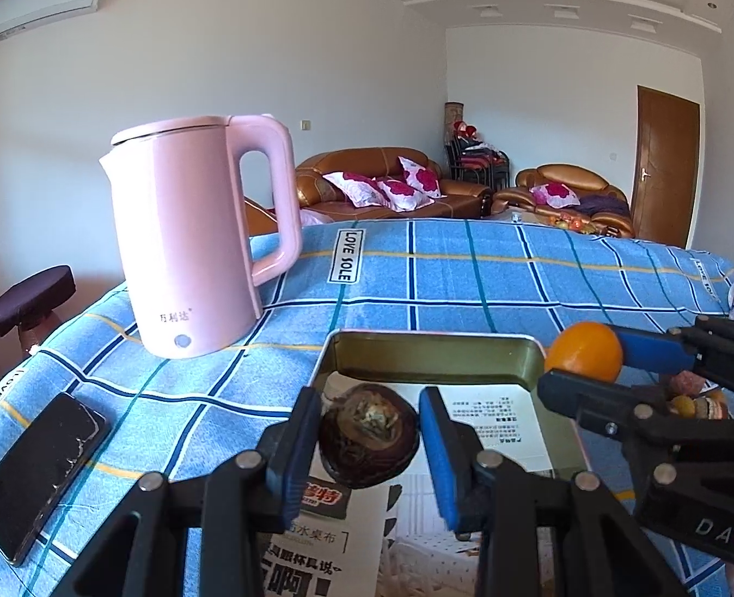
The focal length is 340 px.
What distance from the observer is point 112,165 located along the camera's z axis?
210 millimetres

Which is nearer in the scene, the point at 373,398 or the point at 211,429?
the point at 373,398

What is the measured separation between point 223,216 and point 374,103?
3.33 m

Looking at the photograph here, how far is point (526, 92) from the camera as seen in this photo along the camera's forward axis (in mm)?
3259

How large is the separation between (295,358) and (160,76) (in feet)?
7.51

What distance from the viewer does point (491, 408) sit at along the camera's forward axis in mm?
215

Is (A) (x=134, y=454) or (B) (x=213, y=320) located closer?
(A) (x=134, y=454)

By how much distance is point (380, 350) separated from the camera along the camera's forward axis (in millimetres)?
240

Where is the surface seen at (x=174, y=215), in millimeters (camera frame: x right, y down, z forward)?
(-161, -71, 240)

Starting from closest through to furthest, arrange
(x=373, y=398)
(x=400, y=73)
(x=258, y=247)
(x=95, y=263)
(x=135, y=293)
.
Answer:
(x=373, y=398) → (x=135, y=293) → (x=258, y=247) → (x=95, y=263) → (x=400, y=73)

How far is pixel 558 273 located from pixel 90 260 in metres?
2.24

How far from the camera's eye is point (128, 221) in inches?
9.05

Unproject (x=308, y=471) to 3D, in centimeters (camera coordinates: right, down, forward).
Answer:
(-1.7, 5.0, 8.7)

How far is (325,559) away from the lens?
0.407 ft

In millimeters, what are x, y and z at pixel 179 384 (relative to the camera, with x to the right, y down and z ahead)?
(-159, 71, 244)

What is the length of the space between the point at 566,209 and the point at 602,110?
63.42 inches

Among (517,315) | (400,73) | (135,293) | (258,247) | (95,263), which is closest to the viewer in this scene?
(135,293)

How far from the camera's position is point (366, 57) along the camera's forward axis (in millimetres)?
2712

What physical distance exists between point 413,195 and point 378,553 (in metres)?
2.62

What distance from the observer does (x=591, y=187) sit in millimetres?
2911

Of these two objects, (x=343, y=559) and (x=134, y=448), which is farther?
(x=134, y=448)

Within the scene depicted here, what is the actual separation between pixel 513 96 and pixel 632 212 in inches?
81.41

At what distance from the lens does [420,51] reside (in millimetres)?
3262
